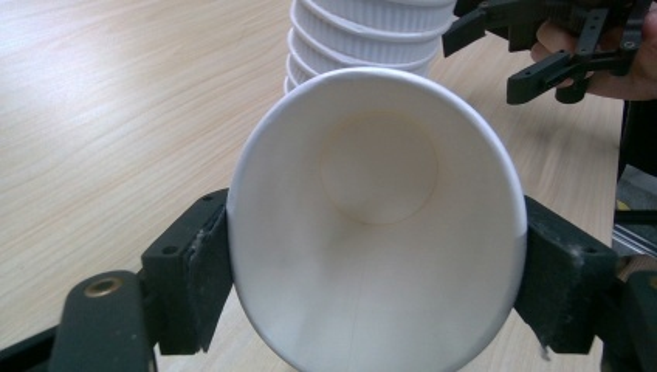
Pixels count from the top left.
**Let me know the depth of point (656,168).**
~51.7 inches

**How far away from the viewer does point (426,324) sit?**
~3.5 inches

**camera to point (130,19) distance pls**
~13.9 inches

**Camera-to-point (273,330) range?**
~3.4 inches

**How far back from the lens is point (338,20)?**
~5.4 inches

